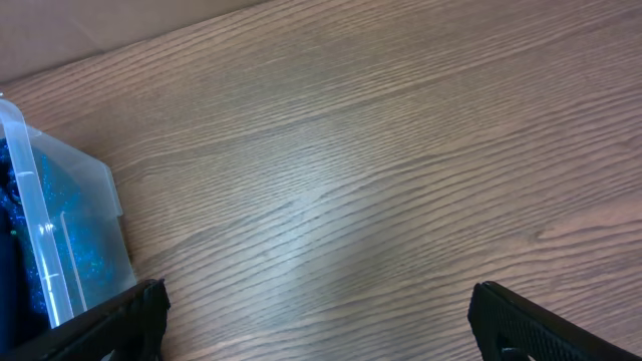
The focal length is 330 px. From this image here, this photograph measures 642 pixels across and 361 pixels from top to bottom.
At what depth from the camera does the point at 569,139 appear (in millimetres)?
371

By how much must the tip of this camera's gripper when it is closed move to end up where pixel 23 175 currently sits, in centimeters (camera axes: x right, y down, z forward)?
(-22.2, -3.7, 14.8)

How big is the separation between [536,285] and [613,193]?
0.453ft

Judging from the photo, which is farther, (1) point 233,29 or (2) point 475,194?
(1) point 233,29

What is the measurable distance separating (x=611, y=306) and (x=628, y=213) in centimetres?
10.3

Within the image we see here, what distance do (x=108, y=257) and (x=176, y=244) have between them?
0.212 feet

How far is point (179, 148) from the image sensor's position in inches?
15.04

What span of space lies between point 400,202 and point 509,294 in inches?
11.30

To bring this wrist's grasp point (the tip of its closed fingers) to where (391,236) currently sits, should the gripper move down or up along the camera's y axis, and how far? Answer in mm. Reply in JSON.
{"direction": "down", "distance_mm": 28}

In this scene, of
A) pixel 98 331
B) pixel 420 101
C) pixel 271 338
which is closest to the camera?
pixel 98 331

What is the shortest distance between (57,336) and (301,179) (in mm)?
314

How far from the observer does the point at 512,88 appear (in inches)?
15.13

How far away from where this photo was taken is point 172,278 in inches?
14.01

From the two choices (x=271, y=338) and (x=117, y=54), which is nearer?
(x=271, y=338)

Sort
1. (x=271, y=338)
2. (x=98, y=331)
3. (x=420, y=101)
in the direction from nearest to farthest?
(x=98, y=331) < (x=271, y=338) < (x=420, y=101)

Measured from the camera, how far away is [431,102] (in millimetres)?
384

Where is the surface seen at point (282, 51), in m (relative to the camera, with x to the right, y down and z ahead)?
(-0.044, -0.157, 0.401)

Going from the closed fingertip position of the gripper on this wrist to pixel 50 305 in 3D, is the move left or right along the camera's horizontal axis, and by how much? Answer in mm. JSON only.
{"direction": "left", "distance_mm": 185}

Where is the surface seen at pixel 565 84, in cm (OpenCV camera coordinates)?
(29.4, -11.3, 38.4)

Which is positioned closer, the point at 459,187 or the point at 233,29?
the point at 459,187

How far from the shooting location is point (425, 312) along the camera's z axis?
0.343m

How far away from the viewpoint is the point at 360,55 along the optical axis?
1.303 ft

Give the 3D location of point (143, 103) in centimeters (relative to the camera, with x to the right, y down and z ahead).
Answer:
(-21.2, -9.2, 39.4)

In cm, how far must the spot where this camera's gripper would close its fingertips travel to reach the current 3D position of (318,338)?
28.0

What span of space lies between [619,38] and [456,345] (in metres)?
0.412

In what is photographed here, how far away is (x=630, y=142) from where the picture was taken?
369mm

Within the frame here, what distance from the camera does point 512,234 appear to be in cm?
35.4
